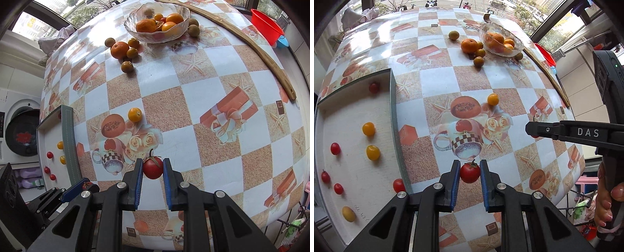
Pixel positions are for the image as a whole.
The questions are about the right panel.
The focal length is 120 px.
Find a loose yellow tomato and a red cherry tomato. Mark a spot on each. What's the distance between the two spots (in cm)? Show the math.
Loose yellow tomato: pixel (493, 99), depth ≈ 19.8 cm
Red cherry tomato: pixel (470, 173), depth ≈ 10.9 cm
Gap across the image ≈ 10.3 cm
Depth gap = 19.8 − 10.9 = 8.9 cm
Distance = √(gap across the image² + depth gap²) = √(10.3² + 8.9²) = 13.6 cm
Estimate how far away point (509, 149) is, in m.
0.204
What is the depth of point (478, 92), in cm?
21.3
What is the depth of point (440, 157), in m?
0.169
